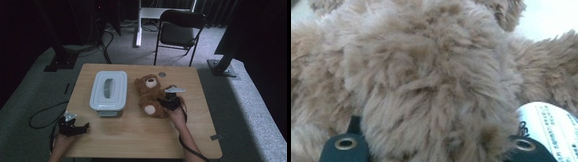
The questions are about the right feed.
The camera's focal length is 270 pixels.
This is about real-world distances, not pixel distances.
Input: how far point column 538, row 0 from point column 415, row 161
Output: Around 24.9 cm.
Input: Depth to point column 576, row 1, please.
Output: Approximately 27.6 cm.
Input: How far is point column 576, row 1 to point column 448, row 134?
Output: 25.4 cm
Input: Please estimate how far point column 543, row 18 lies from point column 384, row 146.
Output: Looks like 23.1 cm.
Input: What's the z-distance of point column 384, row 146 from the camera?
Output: Somewhere near 7.3 cm.
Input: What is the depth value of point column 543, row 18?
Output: 26.2 cm.
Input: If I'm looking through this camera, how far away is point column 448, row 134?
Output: 7.5 cm.
